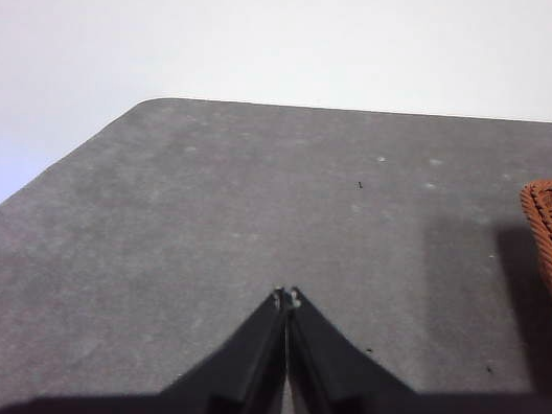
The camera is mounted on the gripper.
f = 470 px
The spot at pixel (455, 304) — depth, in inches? The depth of the spot at pixel (455, 304) is 13.4 inches.
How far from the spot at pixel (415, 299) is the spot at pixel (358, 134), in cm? The distance separating the spot at pixel (358, 134) and the spot at pixel (415, 299) is roughly 35.5 centimetres.
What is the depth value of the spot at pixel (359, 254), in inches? Seen from the camera, the spot at pixel (359, 254) lies at a depth of 15.5 inches.
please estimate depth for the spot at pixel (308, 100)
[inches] From the viewpoint of this photo, the spot at pixel (308, 100) is 29.1 inches away.
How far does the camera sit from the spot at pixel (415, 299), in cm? The camera sees the spot at pixel (415, 299) at a depth of 34.4 centimetres.
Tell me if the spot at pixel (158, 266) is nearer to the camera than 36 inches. Yes
